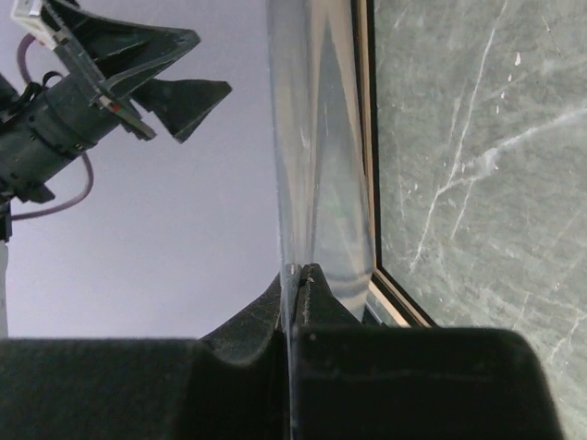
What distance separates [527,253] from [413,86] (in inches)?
5.86

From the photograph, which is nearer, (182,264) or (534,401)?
(534,401)

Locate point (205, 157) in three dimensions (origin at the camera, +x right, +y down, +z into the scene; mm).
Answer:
(-130, -93, 609)

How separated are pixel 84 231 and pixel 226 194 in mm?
212

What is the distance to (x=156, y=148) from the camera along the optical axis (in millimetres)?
583

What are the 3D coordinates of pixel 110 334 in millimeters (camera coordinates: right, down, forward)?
(-303, 190, 684)

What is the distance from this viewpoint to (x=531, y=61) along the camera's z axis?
19.6 centimetres

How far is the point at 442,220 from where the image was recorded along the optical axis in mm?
310

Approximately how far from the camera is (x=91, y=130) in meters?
0.365

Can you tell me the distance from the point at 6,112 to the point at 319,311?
1.269 ft

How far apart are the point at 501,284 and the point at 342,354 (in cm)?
27.0

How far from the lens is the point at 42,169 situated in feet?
1.216

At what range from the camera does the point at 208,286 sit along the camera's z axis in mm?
711

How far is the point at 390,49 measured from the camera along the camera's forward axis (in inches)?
12.51

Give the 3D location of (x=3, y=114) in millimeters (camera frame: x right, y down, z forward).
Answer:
(-250, -91, 359)

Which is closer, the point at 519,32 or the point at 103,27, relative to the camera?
the point at 519,32

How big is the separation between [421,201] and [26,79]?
48.5 centimetres

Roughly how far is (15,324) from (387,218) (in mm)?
585

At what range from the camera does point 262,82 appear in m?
0.584

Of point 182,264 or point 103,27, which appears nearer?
point 103,27

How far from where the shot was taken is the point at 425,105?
29.3 cm

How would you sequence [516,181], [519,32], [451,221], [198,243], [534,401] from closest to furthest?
[534,401] → [519,32] → [516,181] → [451,221] → [198,243]

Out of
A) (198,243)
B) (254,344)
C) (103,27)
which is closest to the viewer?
(254,344)
